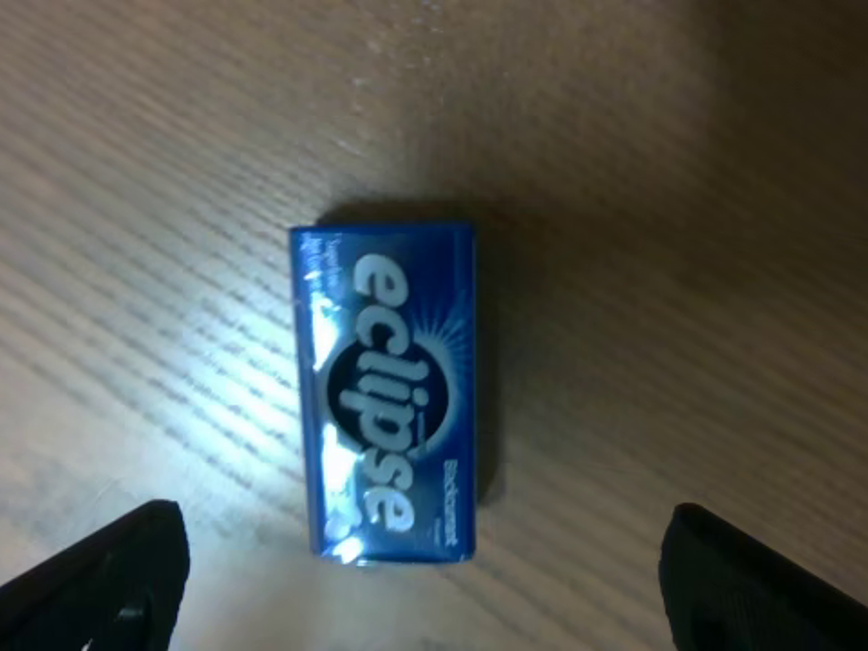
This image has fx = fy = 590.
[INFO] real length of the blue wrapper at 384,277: 2.9 in
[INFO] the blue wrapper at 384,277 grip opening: 1.4 in
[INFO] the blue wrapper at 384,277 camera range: 4.7 in
